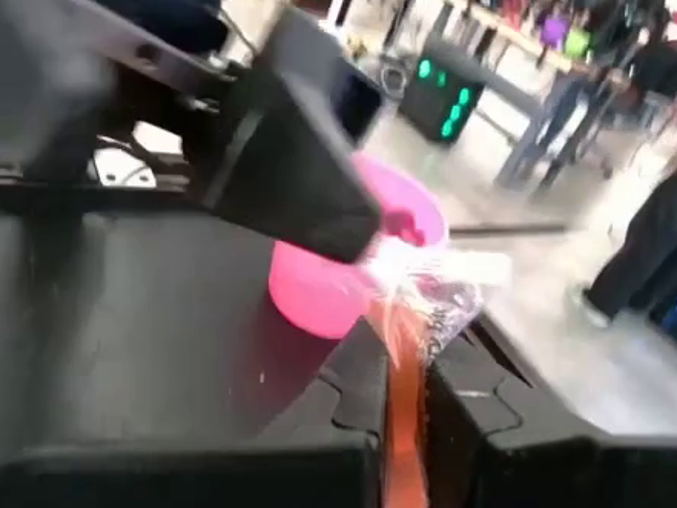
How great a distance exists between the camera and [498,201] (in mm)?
3076

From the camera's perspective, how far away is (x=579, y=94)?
3.189m

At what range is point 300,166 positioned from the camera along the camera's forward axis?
0.386 feet

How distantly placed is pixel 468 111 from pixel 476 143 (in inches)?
17.83

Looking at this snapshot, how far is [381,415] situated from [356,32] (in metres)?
4.742

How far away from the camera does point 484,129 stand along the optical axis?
12.424 ft

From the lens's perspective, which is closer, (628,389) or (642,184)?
(628,389)

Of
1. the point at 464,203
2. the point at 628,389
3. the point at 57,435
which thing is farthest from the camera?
the point at 464,203

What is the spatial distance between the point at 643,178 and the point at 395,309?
4.491 metres

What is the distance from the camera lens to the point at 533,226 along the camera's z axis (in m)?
2.982

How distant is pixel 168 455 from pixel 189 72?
0.112 metres

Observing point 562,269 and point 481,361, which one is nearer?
point 481,361

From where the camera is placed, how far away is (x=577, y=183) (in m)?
3.956

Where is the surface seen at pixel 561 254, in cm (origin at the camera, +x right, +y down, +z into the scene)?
(127.9, -0.1, 284.3)

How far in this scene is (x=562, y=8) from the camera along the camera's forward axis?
9.628 ft

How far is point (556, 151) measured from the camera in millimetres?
3516

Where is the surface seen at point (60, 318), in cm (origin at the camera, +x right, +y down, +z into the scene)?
(-20.1, 4.7, 36.0)

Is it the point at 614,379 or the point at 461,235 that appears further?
the point at 461,235

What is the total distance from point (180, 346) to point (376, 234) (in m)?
0.314

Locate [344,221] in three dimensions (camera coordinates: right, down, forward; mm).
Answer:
(1, -7, 107)

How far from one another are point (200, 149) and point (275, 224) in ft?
0.126

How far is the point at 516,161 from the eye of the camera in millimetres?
3229

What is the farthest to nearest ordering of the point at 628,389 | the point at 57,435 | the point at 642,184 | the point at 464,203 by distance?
the point at 642,184 > the point at 464,203 > the point at 628,389 > the point at 57,435
